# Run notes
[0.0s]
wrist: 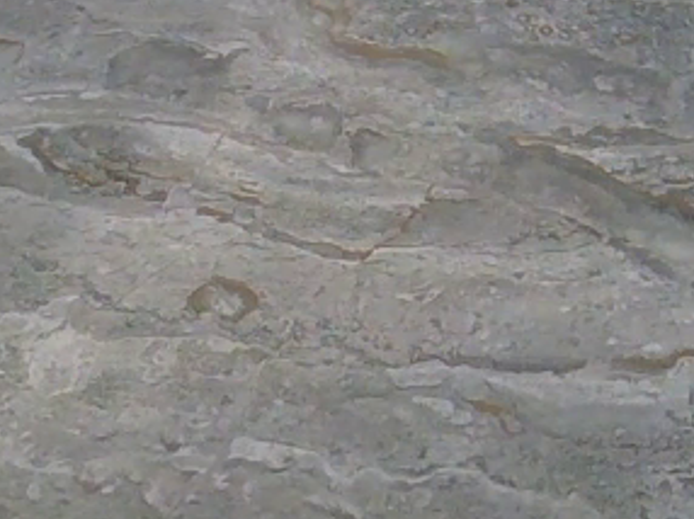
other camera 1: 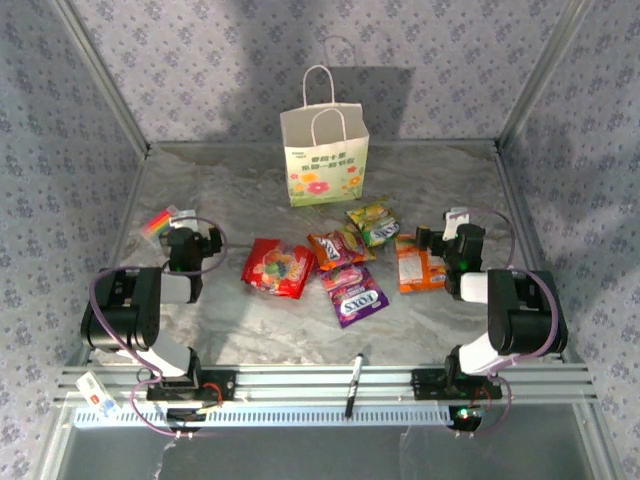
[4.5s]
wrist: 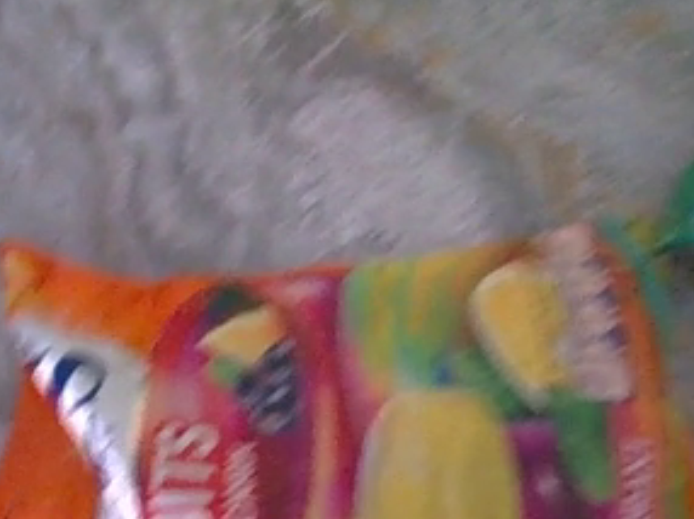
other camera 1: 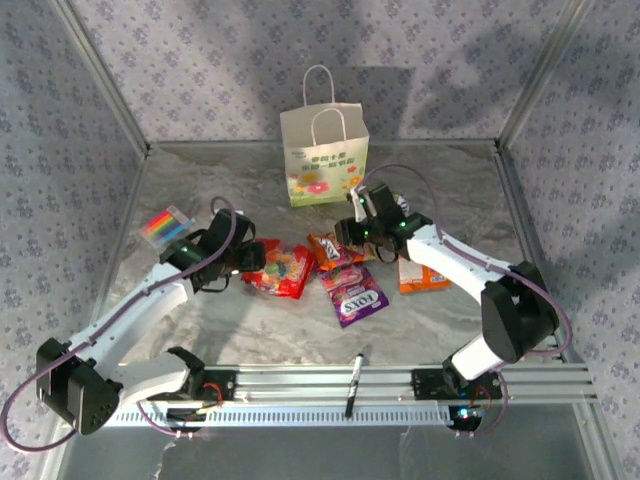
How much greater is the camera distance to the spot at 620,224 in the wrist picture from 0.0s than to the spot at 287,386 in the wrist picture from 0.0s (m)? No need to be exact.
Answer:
0.04 metres
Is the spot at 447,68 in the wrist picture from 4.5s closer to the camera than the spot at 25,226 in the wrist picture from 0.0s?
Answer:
no
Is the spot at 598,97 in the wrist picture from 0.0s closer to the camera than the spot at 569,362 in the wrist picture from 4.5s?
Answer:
no
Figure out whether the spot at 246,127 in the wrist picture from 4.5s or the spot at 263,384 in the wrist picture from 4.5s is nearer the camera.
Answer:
the spot at 263,384 in the wrist picture from 4.5s
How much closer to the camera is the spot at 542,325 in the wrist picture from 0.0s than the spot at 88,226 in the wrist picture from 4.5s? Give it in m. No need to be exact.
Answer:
0.04 metres
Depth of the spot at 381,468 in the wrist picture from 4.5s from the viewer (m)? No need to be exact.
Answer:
0.17 metres
